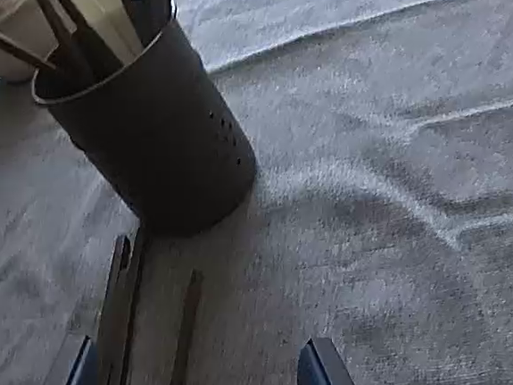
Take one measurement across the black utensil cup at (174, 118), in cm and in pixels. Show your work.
Real size ≈ 6.9 cm
Endpoints: (95, 166), (219, 92)
Apparent size = √((219 - 95)² + (166 - 92)²) = 144 px
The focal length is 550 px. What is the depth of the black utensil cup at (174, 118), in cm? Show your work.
Depth = focal length × real size / apparent size = 550 × 6.9 / 144 = 26.4 cm
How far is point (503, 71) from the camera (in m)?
0.25
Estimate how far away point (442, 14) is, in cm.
30.5
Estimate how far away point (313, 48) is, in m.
0.34
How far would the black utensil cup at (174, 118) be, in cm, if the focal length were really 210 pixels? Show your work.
Depth = focal length × real size / apparent size = 210 × 6.9 / 144 = 10.1 cm
